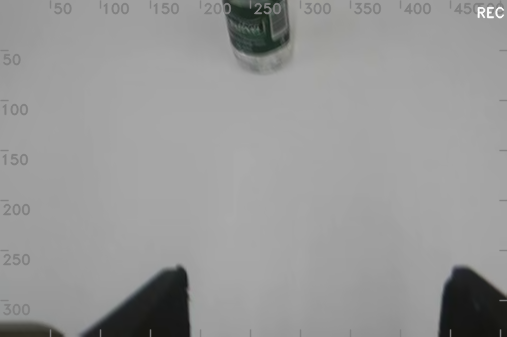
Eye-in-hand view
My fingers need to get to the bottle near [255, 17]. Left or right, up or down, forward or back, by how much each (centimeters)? left by 4.1 centimeters / up by 2.9 centimeters / forward by 33.6 centimeters
